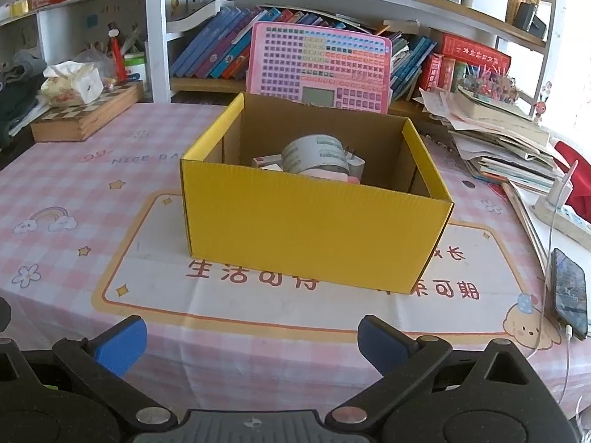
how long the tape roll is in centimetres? 7.9 cm
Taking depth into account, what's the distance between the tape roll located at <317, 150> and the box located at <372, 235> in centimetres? 14.1 cm
